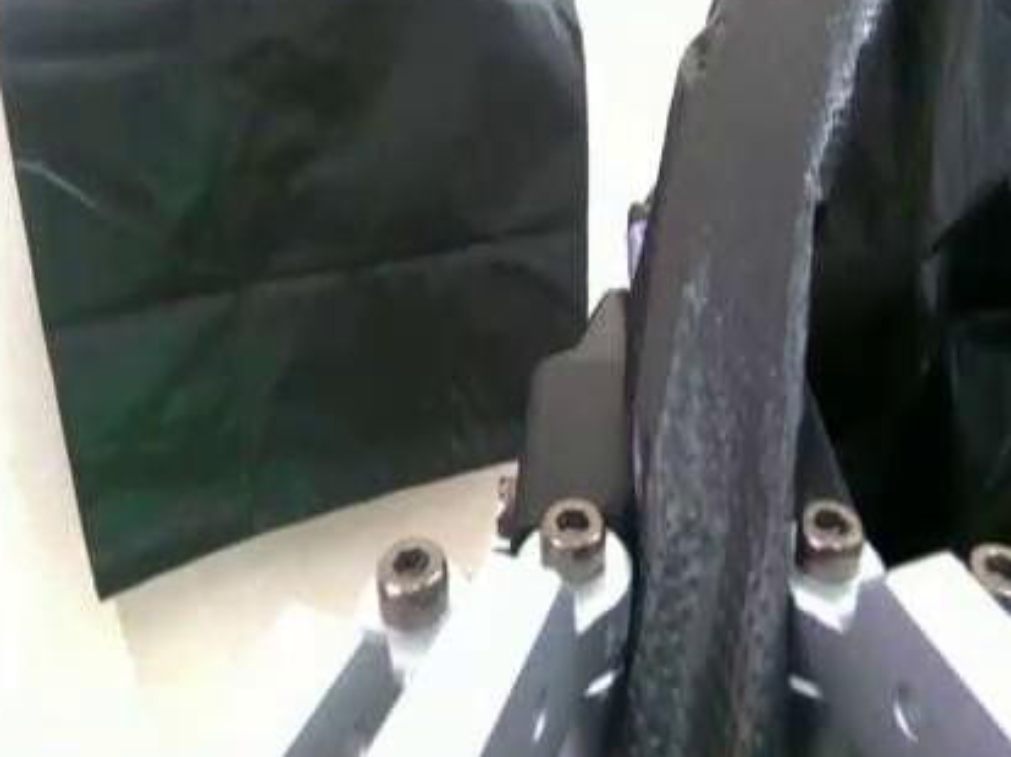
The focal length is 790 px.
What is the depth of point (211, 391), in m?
0.431
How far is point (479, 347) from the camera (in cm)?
51.1
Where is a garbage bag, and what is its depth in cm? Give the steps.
Location: (286, 20)
Opposite edges: (19, 193), (581, 90)
Size in the image = √((581 - 19)² + (193 - 90)²) = 571 px
Physical size ≈ 30.1 cm
Distance from the camera = focal length · physical size / size in the image = 790 · 30.1 / 571 = 41.6 cm
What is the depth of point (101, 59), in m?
0.367
